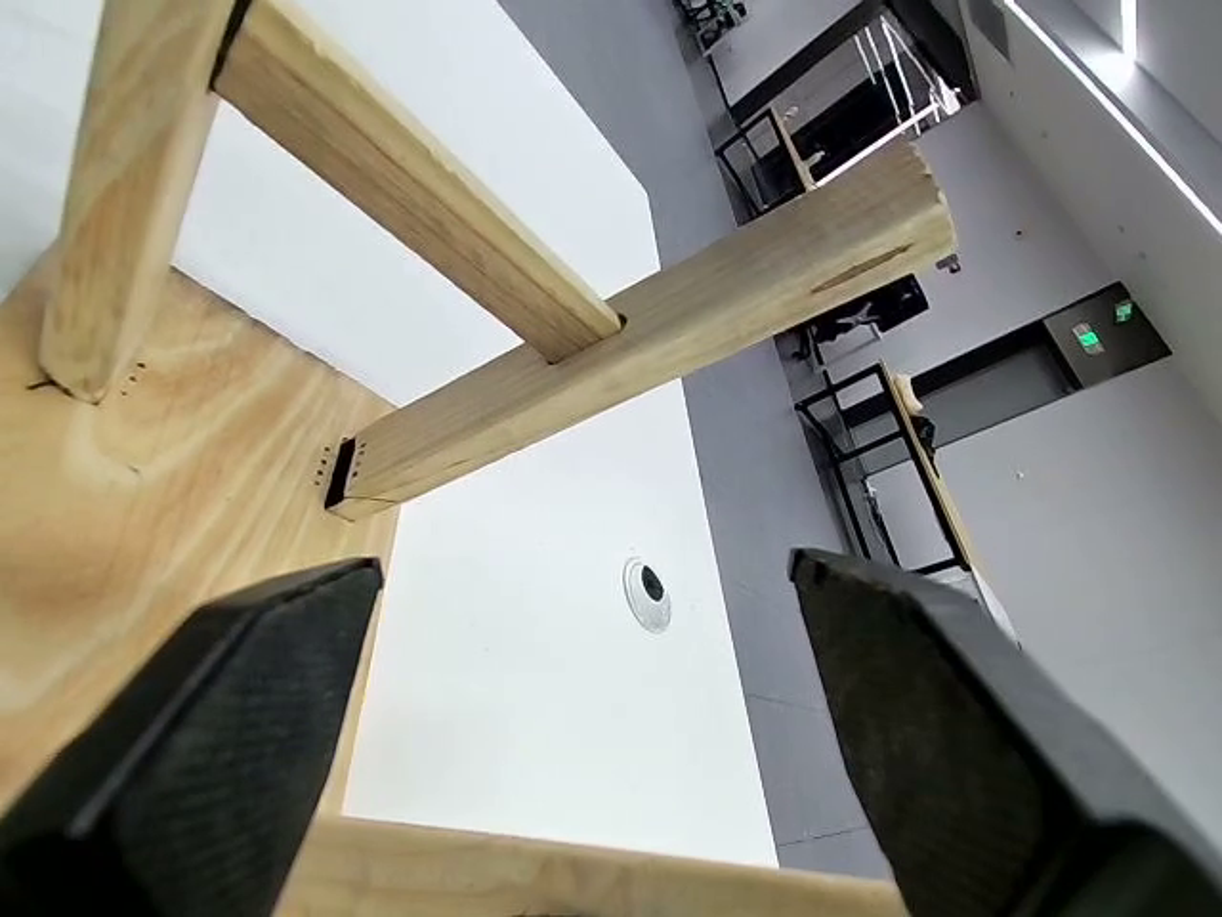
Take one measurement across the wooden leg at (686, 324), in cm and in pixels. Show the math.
Physical size ≈ 21.0 cm
Endpoints: (337, 511), (937, 191)
Size in the image = √((937 - 337)² + (511 - 191)²) = 680 px
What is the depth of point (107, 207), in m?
0.13
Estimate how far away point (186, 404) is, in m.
0.20
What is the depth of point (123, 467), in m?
0.17
